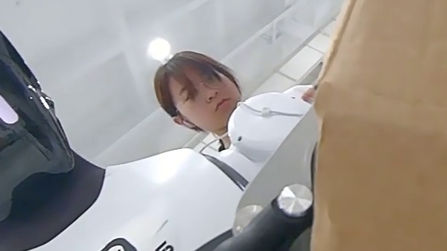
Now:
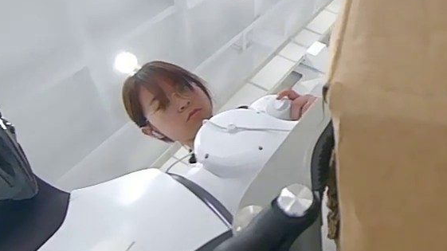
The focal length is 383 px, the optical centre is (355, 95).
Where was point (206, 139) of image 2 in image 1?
[240, 122]
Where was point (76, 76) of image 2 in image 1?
[113, 60]
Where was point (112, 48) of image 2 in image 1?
[147, 34]
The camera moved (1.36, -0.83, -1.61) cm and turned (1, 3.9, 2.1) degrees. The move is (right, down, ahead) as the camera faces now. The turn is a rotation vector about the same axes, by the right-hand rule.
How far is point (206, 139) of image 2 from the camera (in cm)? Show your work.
In image 1: (240, 122)
Lens distortion: small
Without the rotation = (240, 122) rotated by (-1, -3.9, -2.1) degrees = (212, 134)
Disparity in x = 212 − 206 = 6 px, too small to triangulate
Estimated depth ≈ 52.1 cm
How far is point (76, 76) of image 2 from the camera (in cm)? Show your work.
In image 1: (113, 60)
Lens distortion: too large to triangulate
Estimated depth ≈ 367.6 cm
